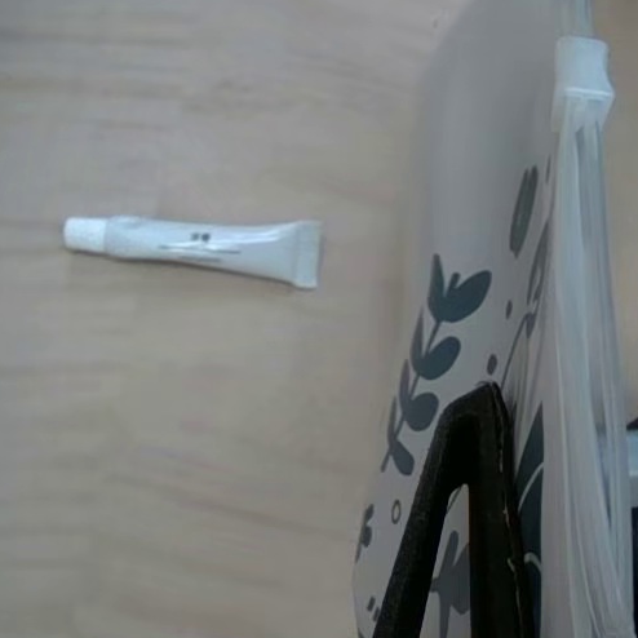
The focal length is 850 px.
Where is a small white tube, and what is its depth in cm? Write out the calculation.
Position in the image: (193, 244)
Edges: (66, 248), (319, 255)
Size in the image = sqrt((319 - 66)**2 + (255 - 248)**2) = 253 px
Actual size ~ 7.5 cm
Distance from the camera = focal length * actual size / size in the image = 850 * 7.5 / 253 = 25.2 cm
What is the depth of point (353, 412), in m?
0.247
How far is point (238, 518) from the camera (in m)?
0.234
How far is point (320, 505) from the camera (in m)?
0.237
